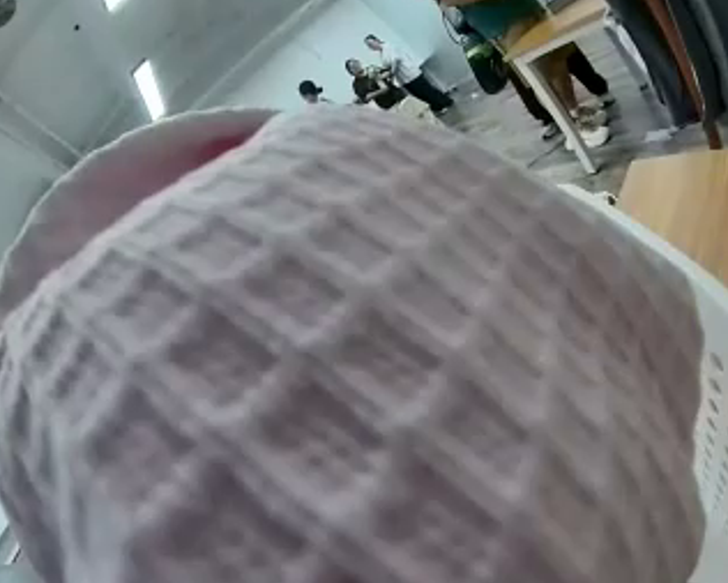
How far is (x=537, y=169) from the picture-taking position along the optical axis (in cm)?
213.2

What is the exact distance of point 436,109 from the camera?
435.1 centimetres

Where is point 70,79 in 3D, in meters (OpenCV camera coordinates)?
(-2.720, -2.218, 2.513)

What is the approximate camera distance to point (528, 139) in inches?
96.73

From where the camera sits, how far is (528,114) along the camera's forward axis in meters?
2.702

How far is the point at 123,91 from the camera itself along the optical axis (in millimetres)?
3376

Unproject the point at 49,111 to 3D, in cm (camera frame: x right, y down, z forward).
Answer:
(-295.7, -192.9, 250.6)

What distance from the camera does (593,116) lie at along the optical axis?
2.020 meters

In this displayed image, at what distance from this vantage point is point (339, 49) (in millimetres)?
4897

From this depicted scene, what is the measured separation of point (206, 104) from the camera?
4.301 m

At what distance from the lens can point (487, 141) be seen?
9.768 feet

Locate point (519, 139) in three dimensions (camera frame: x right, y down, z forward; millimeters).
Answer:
(1194, -1184, 2572)
